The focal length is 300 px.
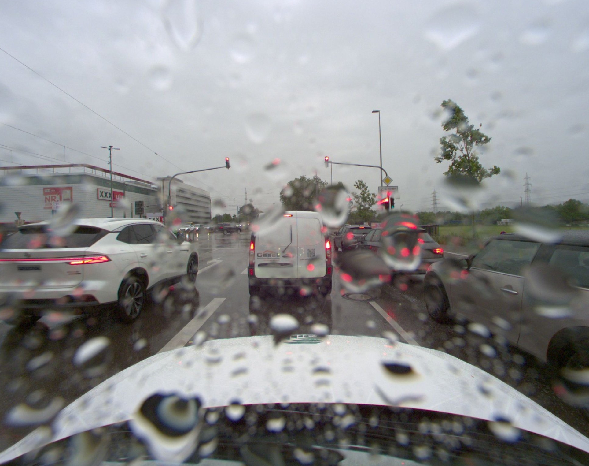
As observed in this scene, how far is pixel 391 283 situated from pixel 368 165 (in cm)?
1722

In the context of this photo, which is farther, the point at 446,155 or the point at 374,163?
the point at 374,163

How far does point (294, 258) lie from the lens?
5.88 metres

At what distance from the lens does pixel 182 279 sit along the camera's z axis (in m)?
6.71

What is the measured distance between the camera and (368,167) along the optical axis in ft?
75.8

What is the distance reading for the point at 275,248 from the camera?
19.4ft

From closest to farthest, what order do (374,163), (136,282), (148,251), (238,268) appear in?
(136,282) < (148,251) < (238,268) < (374,163)

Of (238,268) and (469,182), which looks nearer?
(238,268)

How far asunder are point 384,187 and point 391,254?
16666 millimetres

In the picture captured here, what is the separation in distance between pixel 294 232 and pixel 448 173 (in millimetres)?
15991

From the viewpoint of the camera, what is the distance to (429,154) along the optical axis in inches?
851

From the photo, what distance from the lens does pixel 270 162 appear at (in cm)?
585

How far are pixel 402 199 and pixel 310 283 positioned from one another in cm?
1900

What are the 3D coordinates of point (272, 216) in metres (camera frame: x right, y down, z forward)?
(-0.46, -0.33, 5.98)

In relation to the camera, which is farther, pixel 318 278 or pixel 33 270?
pixel 318 278

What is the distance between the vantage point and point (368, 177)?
23224 mm

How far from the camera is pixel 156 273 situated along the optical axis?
17.7 feet

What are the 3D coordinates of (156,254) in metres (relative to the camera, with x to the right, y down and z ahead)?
(-2.56, 0.38, 5.47)

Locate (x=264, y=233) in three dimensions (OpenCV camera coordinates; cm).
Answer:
(-60, 1, 592)

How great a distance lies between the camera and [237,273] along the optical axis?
18.8ft

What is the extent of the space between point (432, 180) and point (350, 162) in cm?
619

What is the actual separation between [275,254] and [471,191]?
15.2 m

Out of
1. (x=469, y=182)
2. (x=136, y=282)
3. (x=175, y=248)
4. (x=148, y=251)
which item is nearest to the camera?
(x=136, y=282)
